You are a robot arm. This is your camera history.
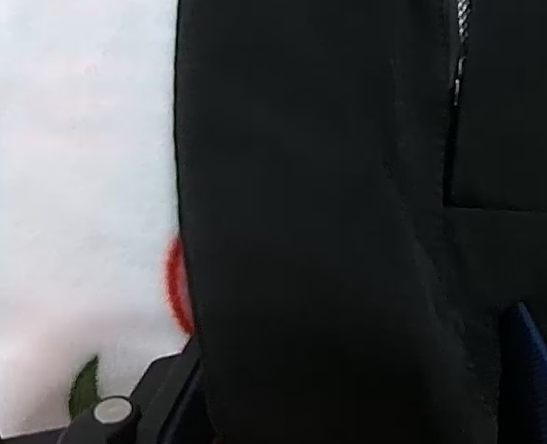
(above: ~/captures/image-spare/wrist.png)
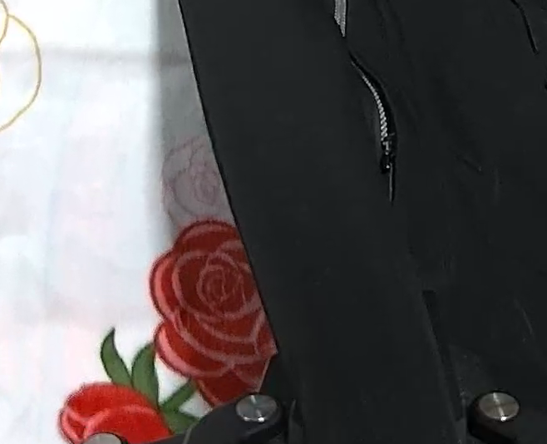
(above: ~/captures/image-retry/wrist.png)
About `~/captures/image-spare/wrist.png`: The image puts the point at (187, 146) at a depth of 102 millimeters.
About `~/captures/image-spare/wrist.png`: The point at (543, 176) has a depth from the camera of 102 millimeters.
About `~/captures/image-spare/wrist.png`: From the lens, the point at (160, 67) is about 125 millimeters away.
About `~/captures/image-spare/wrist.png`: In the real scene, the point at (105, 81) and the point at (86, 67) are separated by 7 millimeters, point to point.
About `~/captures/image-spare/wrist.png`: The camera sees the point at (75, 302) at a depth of 115 millimeters.
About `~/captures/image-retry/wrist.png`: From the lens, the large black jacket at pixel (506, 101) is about 266 millimeters away.
